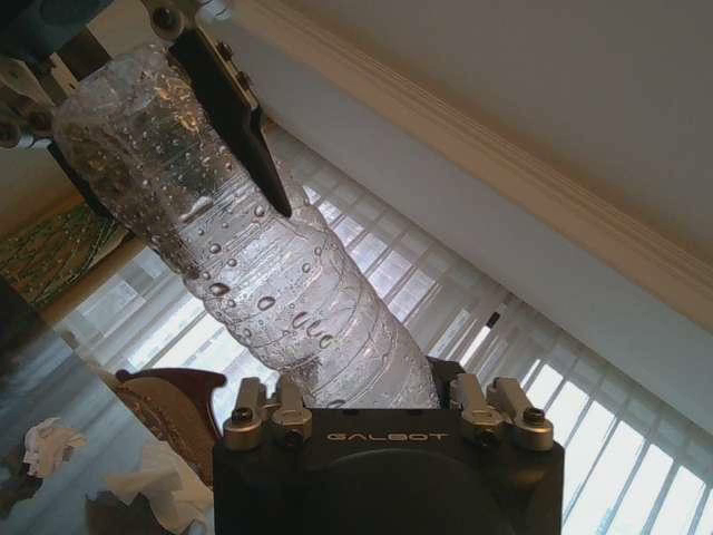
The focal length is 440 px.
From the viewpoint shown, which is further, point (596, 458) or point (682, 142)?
point (596, 458)

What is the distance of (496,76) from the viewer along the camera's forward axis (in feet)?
5.986

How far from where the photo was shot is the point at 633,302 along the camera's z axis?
6.143 ft

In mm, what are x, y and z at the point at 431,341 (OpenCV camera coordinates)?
(466, 426, 2582)

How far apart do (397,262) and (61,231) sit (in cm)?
179.3

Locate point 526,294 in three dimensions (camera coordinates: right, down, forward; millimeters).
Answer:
(972, 141, 2439)

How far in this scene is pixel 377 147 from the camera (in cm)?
233.3

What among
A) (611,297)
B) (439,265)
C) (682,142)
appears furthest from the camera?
(439,265)

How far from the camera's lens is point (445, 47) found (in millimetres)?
1896

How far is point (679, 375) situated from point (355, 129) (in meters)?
1.994

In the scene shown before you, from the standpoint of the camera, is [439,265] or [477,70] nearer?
[477,70]

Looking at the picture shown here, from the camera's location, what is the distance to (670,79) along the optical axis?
1.402 meters

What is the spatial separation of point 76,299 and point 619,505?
3.177 metres

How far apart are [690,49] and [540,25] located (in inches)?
18.47

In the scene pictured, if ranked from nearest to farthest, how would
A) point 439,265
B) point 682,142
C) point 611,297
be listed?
point 682,142
point 611,297
point 439,265

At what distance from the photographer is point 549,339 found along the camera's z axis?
2.632m

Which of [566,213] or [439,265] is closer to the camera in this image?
[566,213]

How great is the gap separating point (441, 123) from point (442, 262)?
972mm

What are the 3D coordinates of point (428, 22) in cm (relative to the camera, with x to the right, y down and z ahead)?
(32.3, -106.0, 185.9)

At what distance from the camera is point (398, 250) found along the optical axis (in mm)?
2796

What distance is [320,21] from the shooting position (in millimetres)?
2303

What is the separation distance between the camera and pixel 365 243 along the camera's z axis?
2811mm

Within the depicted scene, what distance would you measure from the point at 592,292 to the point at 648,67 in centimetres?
98.4
